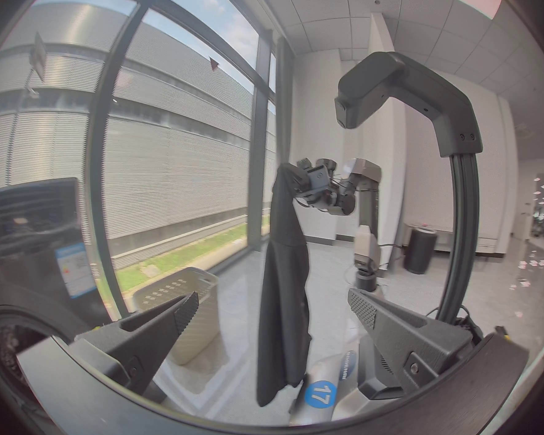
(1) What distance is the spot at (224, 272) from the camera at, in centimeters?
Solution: 146 cm
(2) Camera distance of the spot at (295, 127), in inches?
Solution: 79 in
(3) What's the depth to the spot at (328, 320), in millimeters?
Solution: 953 mm
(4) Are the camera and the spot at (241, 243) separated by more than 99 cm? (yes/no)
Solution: yes
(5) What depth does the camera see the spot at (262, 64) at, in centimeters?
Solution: 146 cm
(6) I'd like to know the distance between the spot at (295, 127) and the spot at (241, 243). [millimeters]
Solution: 1676 mm
